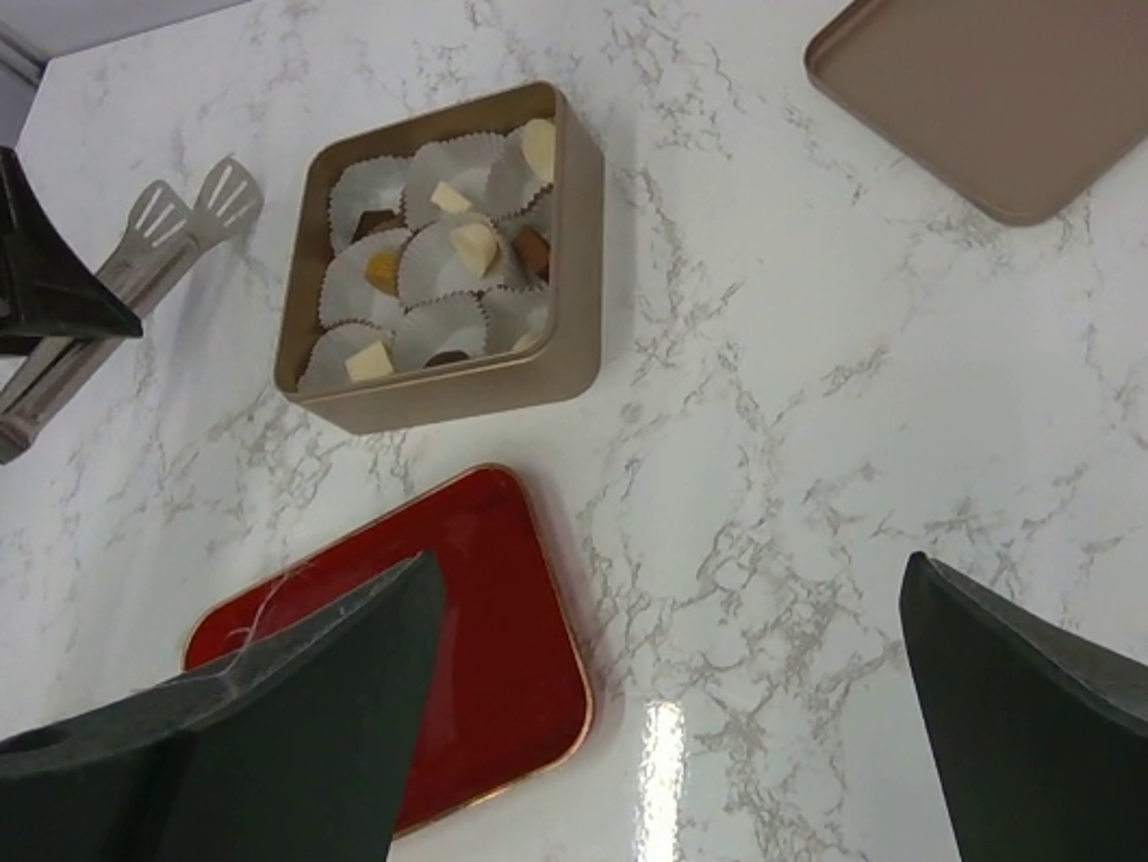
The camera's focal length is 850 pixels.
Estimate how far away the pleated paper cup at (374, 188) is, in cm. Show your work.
Real span ≈ 6.7 cm
Edges: (330, 219), (411, 162)
Span in the image = √((411 − 330)² + (219 − 162)²) = 99 px
Depth = focal length × real span ÷ span in the image = 850 × 6.7 ÷ 99 = 57.5 cm
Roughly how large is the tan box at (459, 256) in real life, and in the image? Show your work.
Real span ≈ 19.9 cm
Edges: (287, 286), (601, 232)
Span in the image = √((601 − 287)² + (286 − 232)²) = 319 px
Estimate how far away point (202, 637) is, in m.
0.500
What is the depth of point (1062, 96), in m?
0.446
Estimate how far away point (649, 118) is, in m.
0.539
